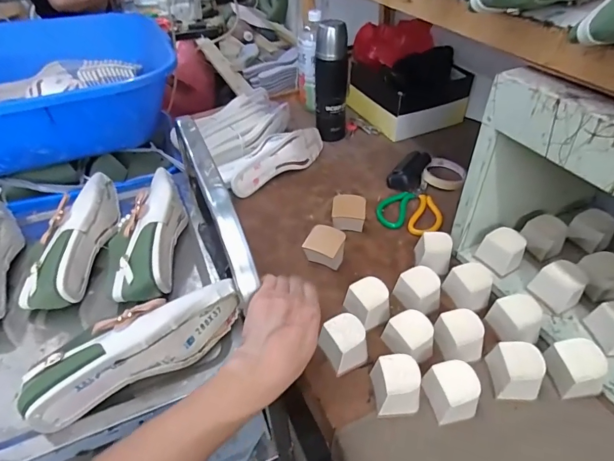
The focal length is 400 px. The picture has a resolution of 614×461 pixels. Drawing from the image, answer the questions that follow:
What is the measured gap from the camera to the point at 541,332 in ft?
1.65

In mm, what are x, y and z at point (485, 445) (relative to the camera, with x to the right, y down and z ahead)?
(189, 227, 420)

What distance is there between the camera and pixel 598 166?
1.266 ft

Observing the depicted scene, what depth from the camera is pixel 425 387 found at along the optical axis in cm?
45.6

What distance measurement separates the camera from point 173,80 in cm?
149.0

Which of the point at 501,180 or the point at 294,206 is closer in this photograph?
the point at 501,180

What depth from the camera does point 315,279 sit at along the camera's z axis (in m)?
0.61

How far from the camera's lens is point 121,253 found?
1.755 feet

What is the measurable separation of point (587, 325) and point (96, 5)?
2127mm

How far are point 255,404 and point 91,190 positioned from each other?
16.66 inches

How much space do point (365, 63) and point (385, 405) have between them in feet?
2.72

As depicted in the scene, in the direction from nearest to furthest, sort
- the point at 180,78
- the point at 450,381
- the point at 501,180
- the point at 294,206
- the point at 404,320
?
the point at 450,381 → the point at 404,320 → the point at 501,180 → the point at 294,206 → the point at 180,78

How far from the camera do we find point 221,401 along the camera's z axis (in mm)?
348

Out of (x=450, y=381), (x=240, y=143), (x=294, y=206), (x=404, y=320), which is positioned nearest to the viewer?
(x=450, y=381)

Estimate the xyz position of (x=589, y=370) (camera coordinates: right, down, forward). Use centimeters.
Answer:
(30.3, 15.0, 42.7)

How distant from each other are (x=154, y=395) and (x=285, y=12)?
1.61m

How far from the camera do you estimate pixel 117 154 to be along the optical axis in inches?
33.51

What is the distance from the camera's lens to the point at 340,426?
0.44 m

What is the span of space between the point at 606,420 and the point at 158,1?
1.99m

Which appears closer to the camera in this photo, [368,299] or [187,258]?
[368,299]

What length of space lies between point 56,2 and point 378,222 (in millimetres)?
1726

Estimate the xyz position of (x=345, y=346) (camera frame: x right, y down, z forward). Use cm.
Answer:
(4.5, 13.7, 47.0)

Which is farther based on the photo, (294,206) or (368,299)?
(294,206)
